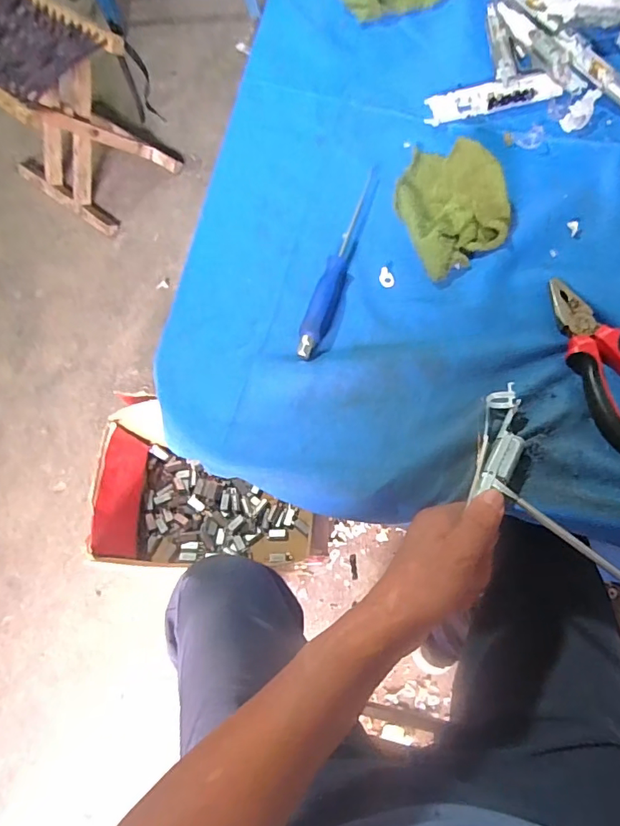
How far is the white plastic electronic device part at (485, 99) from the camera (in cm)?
46.1
